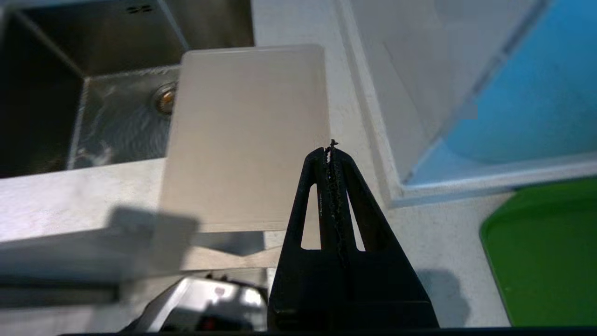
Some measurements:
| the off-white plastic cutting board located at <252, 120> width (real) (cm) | 26.7 |
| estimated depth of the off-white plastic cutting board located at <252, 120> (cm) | 50.7 |
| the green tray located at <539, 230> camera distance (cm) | 39.8 |
